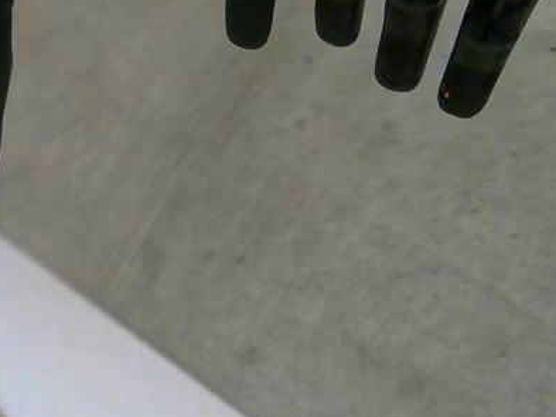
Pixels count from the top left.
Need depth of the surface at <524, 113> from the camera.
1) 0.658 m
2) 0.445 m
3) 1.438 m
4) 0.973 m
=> 1)
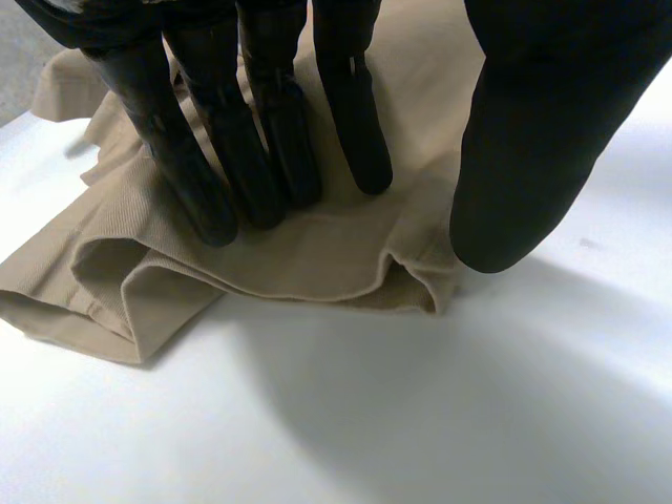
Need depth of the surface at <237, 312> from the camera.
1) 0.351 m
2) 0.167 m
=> 2)
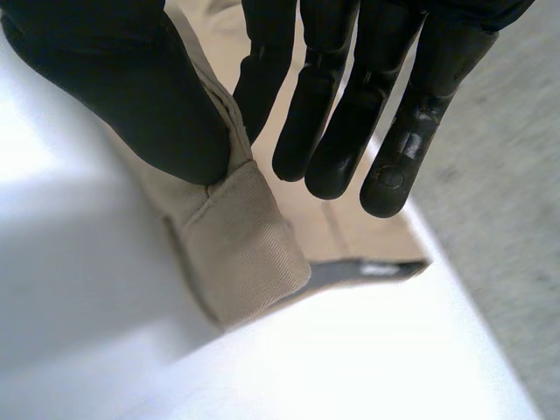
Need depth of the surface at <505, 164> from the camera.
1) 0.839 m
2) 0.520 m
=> 2)
